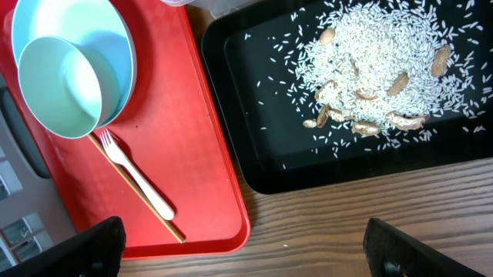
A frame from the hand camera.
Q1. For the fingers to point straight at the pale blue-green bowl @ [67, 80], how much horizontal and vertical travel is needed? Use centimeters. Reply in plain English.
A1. You point straight at the pale blue-green bowl @ [67, 80] after moving 24.3 cm to the left and 0.2 cm up.

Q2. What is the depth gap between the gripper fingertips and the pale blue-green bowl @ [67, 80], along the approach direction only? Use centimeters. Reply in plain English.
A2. The forward offset of the pale blue-green bowl @ [67, 80] from the gripper's fingertips along the approach axis is 26.6 cm.

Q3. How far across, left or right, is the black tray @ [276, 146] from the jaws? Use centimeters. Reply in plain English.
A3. Lining my fingers up with the black tray @ [276, 146] takes a sideways move of 3.6 cm to the right.

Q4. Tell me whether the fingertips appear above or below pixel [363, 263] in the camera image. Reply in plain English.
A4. The fingertips appear above pixel [363, 263] in the camera image.

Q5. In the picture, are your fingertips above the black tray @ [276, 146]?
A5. No.

